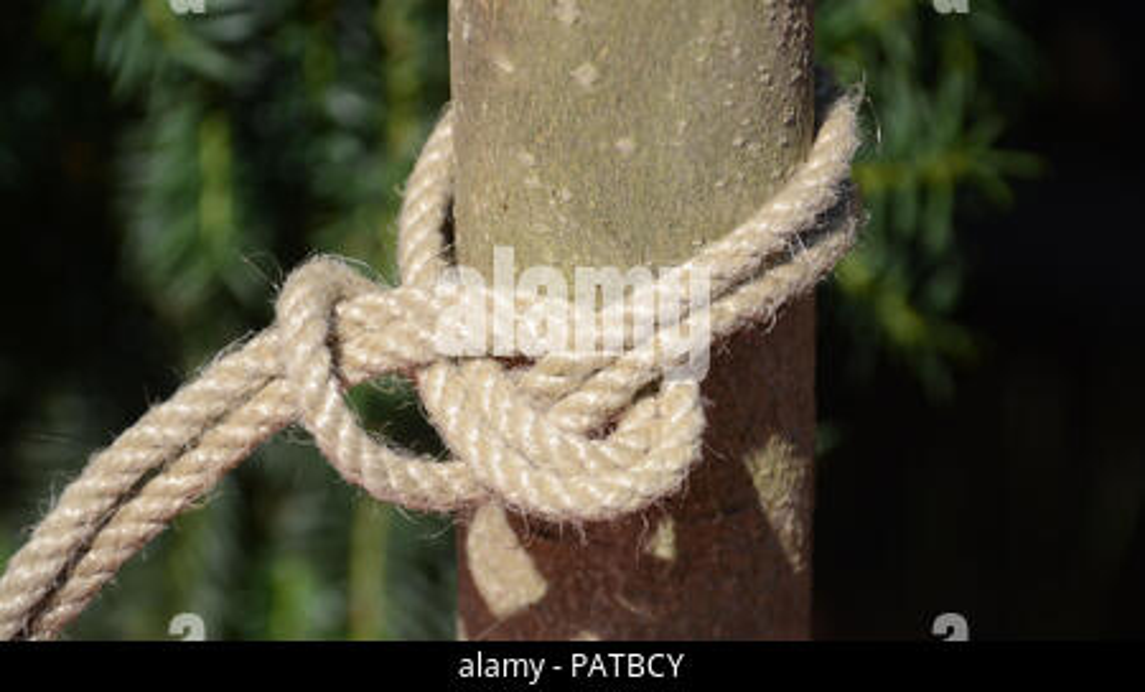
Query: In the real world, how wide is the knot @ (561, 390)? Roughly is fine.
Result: 12 cm.
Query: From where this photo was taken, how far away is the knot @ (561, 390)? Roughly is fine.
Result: 40 cm.
